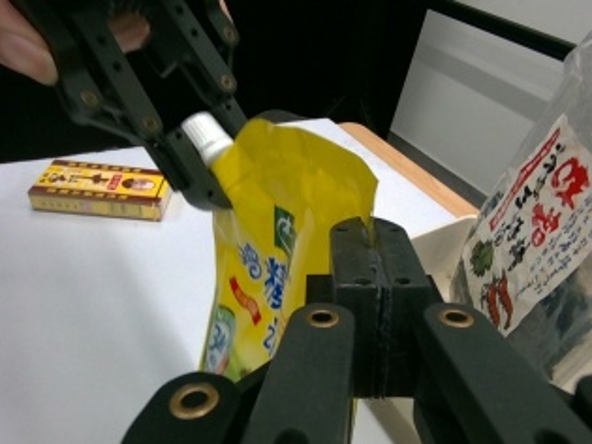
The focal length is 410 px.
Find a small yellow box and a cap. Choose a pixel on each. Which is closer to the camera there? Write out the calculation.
Small yellow box: pixel (100, 189), depth ≈ 40.4 cm
Cap: pixel (207, 134), depth ≈ 17.5 cm
Depths: 17.5 < 40.4
Answer: cap
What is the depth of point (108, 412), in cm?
26.5
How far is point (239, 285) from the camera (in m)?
0.190
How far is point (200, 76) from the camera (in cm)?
19.0
